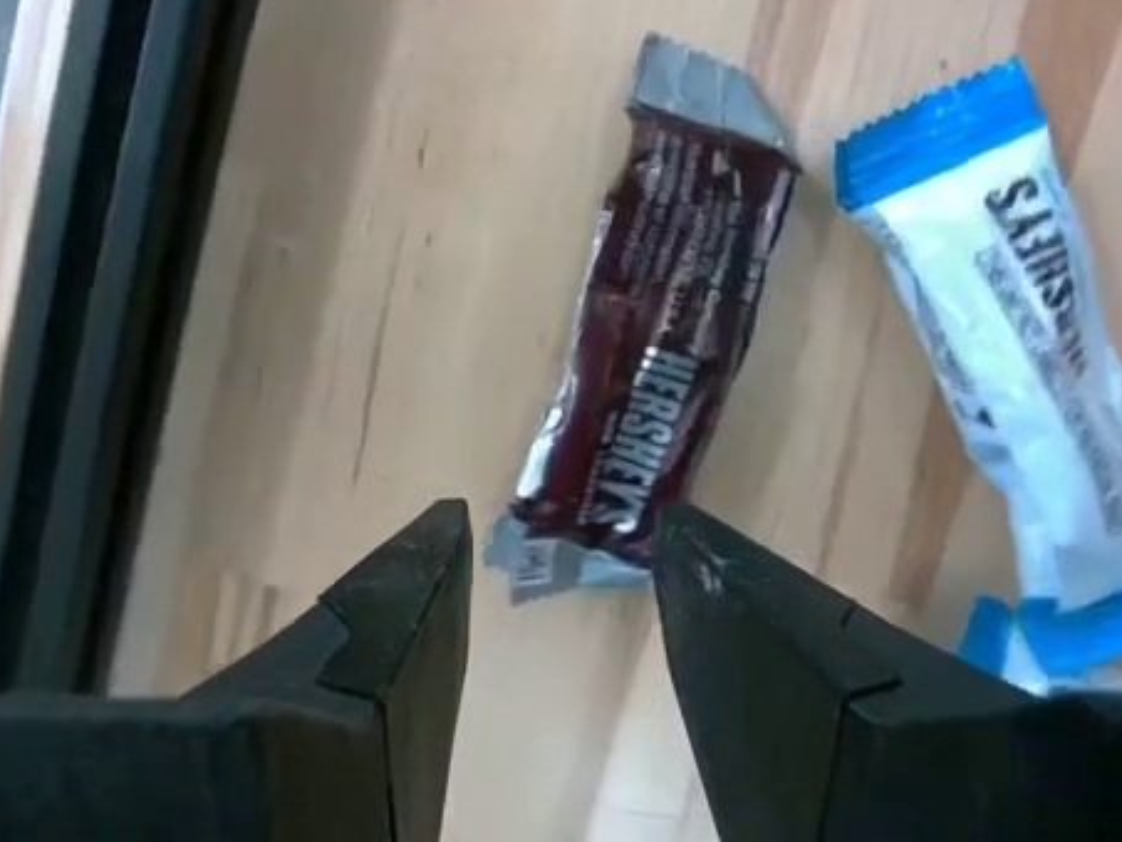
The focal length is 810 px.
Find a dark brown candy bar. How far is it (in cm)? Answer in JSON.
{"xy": [699, 196], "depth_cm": 12.2}
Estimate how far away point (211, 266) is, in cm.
14.4
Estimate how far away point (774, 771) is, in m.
0.071
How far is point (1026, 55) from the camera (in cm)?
12.6
